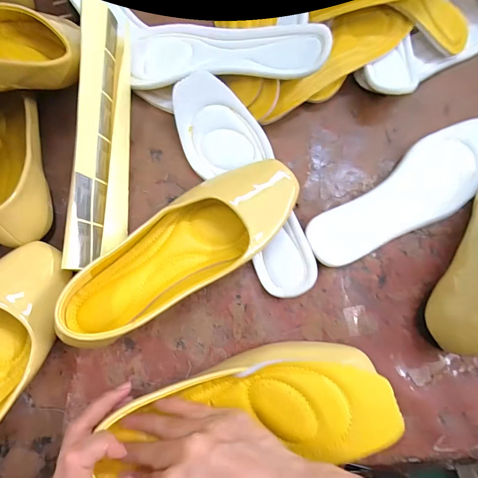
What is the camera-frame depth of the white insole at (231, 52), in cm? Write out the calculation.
Edges: (131, 57), (328, 56)
Physical size across the view ≈ 20.0 cm
Apparent size = √((328 − 131)² + (57 − 56)²) = 197 px
Focal length ≈ 320 px
Distance from the camera = focal length × physical size ÷ apparent size = 320 × 20.0 ÷ 197 = 32.5 cm
